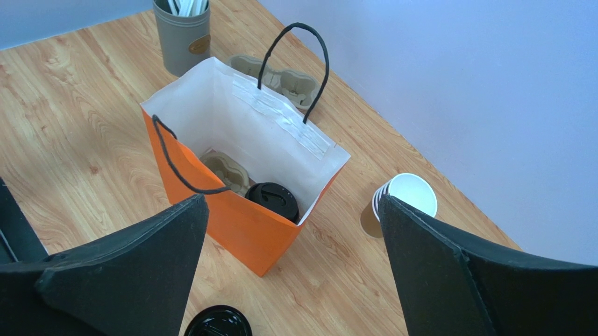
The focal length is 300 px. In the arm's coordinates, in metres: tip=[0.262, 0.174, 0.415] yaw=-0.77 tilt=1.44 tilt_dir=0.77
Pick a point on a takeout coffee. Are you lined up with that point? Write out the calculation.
Takeout coffee: at (272, 201)
Spot straight below the gripper: (234, 304)
Gap right in the picture ≈ 0.035 m
Gap up in the picture ≈ 0.130 m
Picture right, in the arm's axes = (cos(yaw), sin(yaw)) = (cos(-0.77), sin(-0.77)) = (0.718, -0.696)
Picture up, in the arm's axes = (-sin(yaw), cos(yaw)) = (0.696, 0.718)
Move = gap right × picture right + gap up × picture up = 0.035 × (0.718, -0.696) + 0.130 × (0.696, 0.718) = (0.116, 0.069) m
New position = tip + move = (0.262, 0.174) + (0.116, 0.069) = (0.378, 0.243) m
Length of the move = √(0.116² + 0.069²) = 0.135 m
Lined up (within 0.02 m)? 0.135 ≥ 0.02, so no
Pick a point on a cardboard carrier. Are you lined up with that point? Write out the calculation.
Cardboard carrier: at (224, 170)
Spot straight below the gripper: (234, 304)
Gap right in the picture ≈ -0.043 m
Gap up in the picture ≈ 0.213 m
Picture right, in the arm's axes = (cos(yaw), sin(yaw)) = (cos(-0.77), sin(-0.77)) = (0.718, -0.696)
Picture up, in the arm's axes = (-sin(yaw), cos(yaw)) = (0.696, 0.718)
Move = gap right × picture right + gap up × picture up = -0.043 × (0.718, -0.696) + 0.213 × (0.696, 0.718) = (0.117, 0.183) m
New position = tip + move = (0.262, 0.174) + (0.117, 0.183) = (0.379, 0.357) m
Length of the move = √(0.117² + 0.183²) = 0.217 m
Lined up (within 0.02 m)? 0.217 ≥ 0.02, so no
